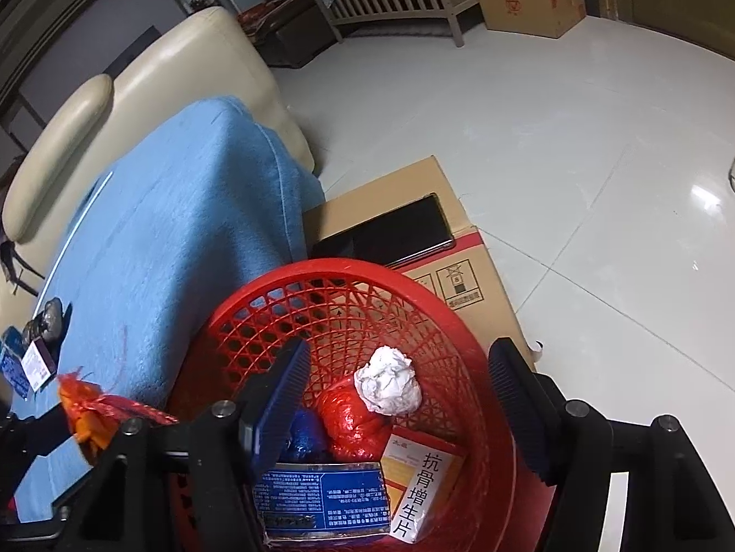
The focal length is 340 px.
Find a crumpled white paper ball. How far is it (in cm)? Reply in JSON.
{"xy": [388, 381], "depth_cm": 24.0}
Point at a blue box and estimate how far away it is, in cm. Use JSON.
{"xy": [325, 496], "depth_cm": 17.5}
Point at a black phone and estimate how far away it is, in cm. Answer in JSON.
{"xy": [391, 232], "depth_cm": 37.0}
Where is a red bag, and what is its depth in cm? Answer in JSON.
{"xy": [350, 419], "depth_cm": 24.0}
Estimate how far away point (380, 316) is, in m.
0.223
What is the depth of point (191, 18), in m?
0.601
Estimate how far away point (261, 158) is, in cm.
33.0
